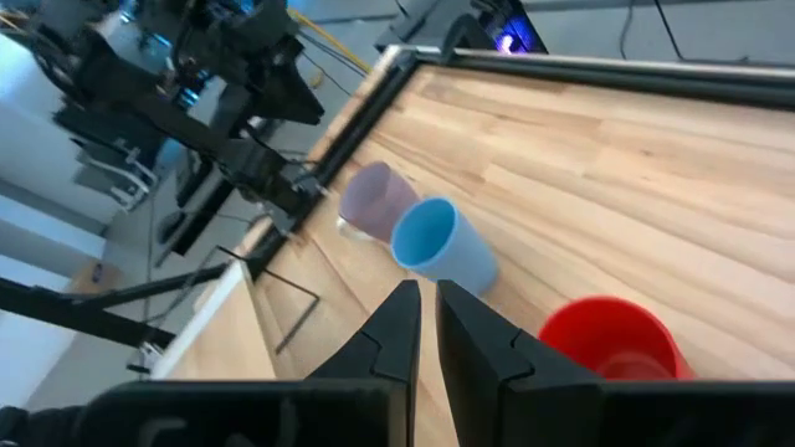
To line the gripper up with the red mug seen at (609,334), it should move 14.7 centimeters to the right and 12.1 centimeters down.
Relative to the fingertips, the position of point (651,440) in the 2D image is lower.
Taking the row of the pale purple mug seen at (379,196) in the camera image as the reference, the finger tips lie below it.
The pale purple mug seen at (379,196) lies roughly 36.5 centimeters from the fingertips.
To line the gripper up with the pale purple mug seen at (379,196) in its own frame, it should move 2.9 centimeters to the left and 7.7 centimeters down.
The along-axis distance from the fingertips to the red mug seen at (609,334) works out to 15.1 centimeters.
